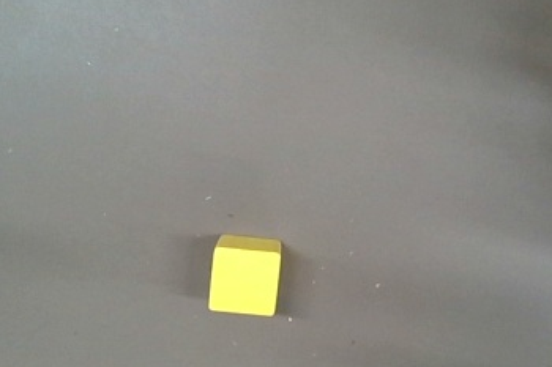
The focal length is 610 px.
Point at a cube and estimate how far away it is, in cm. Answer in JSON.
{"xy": [246, 274], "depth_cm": 45.6}
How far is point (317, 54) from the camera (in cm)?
47.7
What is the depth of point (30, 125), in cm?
48.6
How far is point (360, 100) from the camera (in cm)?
48.2
